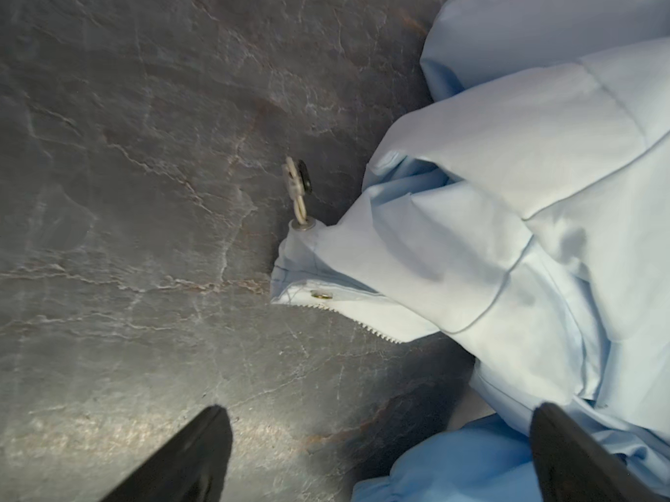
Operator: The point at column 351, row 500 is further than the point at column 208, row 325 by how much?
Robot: 0.074 m.
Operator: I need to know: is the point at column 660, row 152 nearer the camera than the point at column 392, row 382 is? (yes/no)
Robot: Yes.
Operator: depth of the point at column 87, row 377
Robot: 0.158 m.
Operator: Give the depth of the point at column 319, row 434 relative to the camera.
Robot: 0.228 m.
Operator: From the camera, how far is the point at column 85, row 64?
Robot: 0.139 m.
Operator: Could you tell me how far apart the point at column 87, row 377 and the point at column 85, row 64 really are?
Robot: 0.121 m.
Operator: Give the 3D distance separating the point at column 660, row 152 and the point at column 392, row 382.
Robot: 0.211 m.
